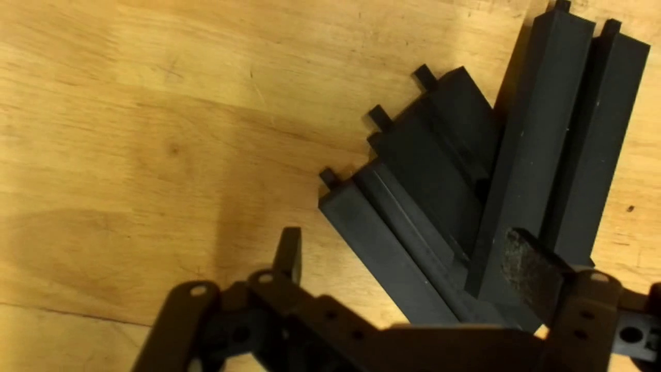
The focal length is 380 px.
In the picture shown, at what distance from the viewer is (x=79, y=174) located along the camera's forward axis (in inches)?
8.81

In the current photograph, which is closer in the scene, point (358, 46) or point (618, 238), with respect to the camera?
point (358, 46)

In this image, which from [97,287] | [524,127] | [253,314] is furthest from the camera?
[97,287]

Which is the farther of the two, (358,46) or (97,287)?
(97,287)

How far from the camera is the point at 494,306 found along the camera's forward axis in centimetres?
23.7

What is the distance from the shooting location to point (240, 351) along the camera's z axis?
115mm

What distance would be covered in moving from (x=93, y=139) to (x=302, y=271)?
0.15 meters

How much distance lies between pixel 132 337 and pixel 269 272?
191mm

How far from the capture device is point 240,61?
0.21 metres

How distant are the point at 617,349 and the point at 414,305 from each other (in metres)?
0.13

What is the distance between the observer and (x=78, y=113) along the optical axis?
21.5 centimetres

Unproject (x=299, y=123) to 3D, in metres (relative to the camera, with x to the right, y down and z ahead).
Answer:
(-0.019, -0.038, 0.221)

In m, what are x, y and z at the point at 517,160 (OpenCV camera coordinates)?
(0.098, -0.014, 0.200)

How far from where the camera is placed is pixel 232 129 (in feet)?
0.72

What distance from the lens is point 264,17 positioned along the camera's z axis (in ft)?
0.68

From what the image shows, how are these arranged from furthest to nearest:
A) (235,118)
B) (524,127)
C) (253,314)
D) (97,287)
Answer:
(97,287) → (235,118) → (524,127) → (253,314)

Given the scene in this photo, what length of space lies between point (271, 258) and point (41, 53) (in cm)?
17.1

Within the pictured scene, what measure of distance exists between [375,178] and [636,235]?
0.18 metres

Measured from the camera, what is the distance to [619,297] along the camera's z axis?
10.8 cm

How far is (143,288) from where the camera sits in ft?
0.80

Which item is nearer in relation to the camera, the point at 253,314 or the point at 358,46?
the point at 253,314

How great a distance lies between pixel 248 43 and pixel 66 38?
9.7cm

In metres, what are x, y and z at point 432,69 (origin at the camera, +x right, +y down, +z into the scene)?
(0.057, -0.068, 0.216)
